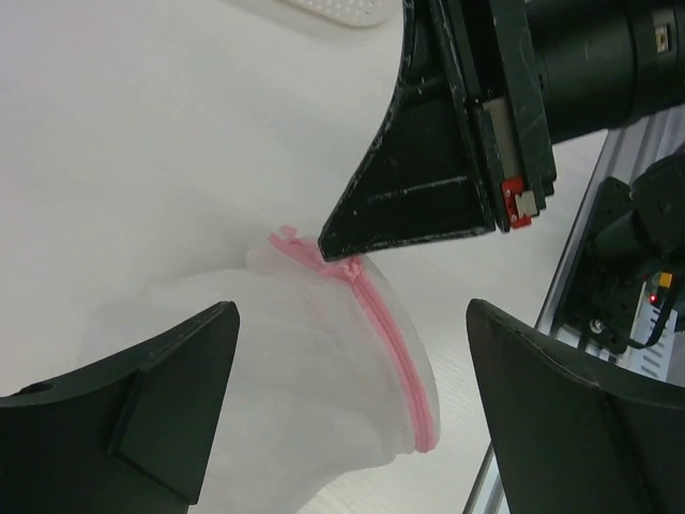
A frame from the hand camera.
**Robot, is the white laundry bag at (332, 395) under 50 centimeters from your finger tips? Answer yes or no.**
yes

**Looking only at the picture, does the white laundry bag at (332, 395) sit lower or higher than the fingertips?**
lower

